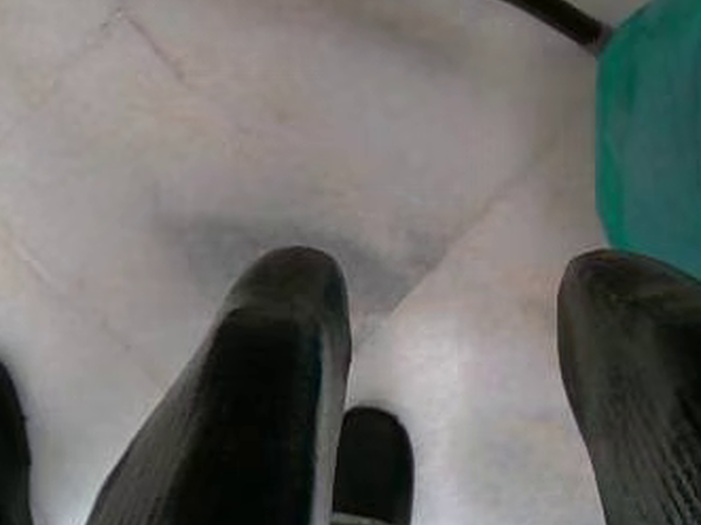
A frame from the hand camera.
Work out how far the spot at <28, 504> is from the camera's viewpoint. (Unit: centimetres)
64.1
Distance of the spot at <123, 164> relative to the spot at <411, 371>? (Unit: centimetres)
27.6
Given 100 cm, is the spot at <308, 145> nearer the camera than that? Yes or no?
Yes.
